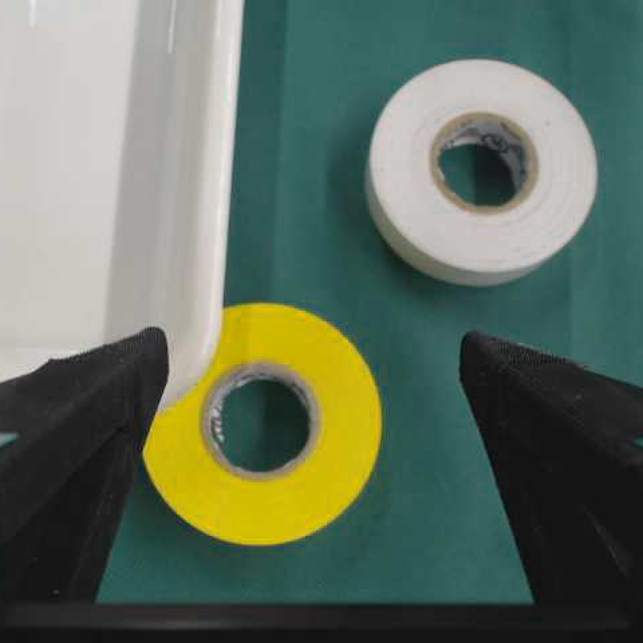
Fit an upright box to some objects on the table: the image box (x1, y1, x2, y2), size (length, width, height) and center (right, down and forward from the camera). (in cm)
white tape roll: [366, 60, 597, 285]; [7.6, 7.4, 2.0]; [5.2, -4.9, 29.3] cm

